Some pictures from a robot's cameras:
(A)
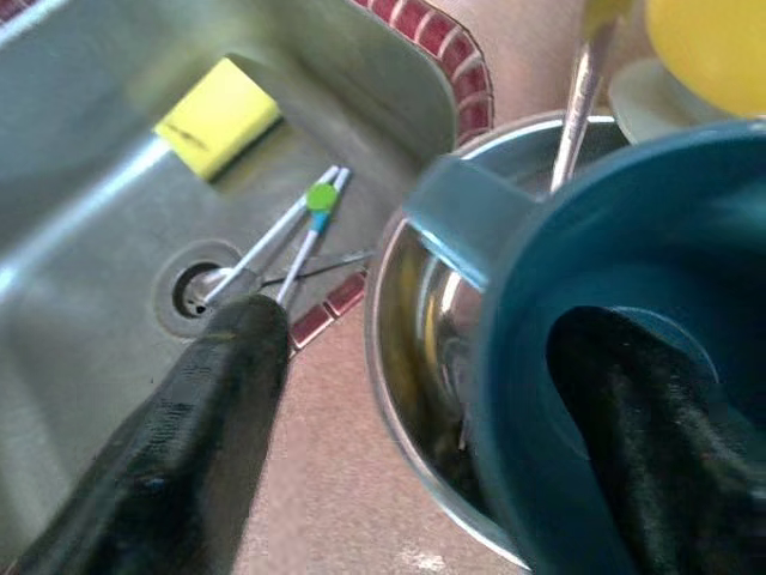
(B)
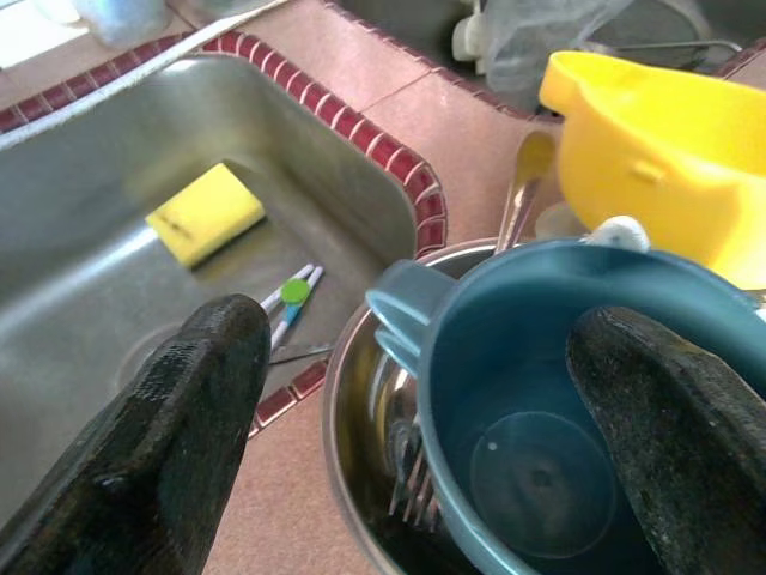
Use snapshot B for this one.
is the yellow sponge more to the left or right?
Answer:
Left
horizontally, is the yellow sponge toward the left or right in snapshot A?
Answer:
Left
